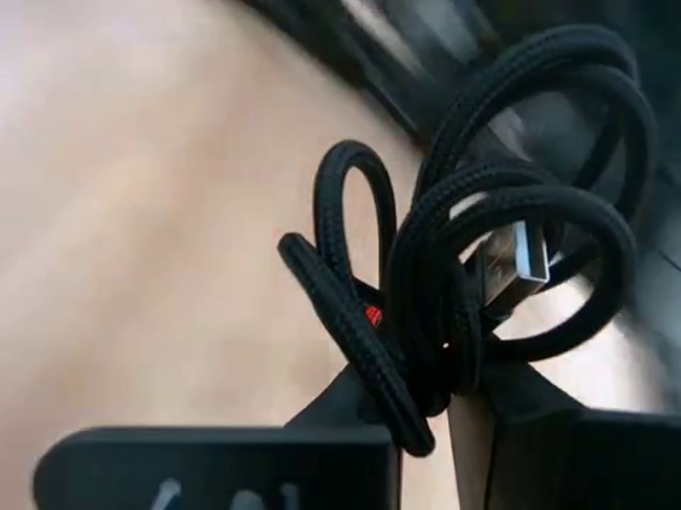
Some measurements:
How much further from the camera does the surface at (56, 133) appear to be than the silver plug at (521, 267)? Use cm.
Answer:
17.2cm
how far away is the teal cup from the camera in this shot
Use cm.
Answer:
no teal cup in this image
